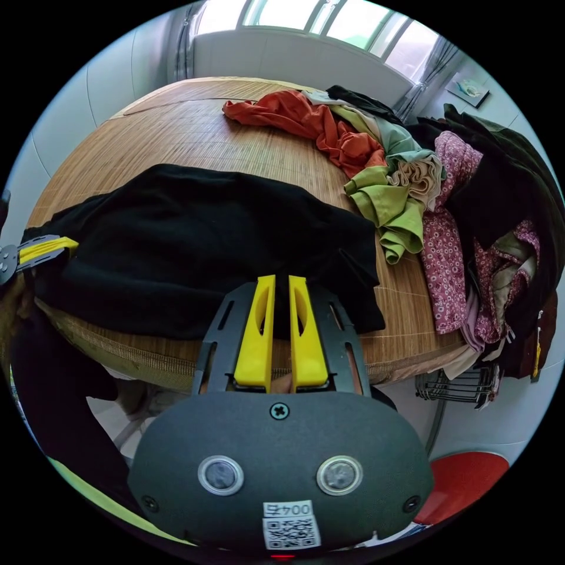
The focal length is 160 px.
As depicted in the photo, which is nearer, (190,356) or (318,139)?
(190,356)

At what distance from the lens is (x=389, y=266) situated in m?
0.353

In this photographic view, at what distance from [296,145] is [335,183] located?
0.207 m

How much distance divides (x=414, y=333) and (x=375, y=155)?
537mm

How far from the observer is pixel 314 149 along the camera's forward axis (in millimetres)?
451

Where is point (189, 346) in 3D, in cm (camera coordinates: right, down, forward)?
(-13.8, 8.9, 21.0)

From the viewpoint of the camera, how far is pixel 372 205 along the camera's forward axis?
34.4 centimetres

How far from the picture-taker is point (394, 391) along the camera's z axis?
1122 millimetres

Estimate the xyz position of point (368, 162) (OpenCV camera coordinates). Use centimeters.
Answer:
(27.2, -39.8, 39.6)

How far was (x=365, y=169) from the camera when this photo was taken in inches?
13.61

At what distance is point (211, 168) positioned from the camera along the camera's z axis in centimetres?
32.3

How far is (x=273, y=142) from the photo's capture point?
41.1 cm

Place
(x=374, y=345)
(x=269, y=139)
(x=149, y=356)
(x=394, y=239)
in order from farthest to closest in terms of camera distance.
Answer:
(x=269, y=139) → (x=394, y=239) → (x=374, y=345) → (x=149, y=356)

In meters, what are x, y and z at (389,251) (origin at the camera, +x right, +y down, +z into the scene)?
(0.256, -0.084, 0.343)

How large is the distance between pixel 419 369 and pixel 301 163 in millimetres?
695

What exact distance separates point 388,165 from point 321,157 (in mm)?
221

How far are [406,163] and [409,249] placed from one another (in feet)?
0.924

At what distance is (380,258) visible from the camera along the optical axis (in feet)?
1.143

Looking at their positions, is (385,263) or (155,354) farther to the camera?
(385,263)

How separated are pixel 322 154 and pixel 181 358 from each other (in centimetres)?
67.9

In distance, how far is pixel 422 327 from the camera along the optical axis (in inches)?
12.74

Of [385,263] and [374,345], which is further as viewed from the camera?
[385,263]

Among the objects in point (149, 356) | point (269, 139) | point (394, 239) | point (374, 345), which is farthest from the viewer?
point (269, 139)
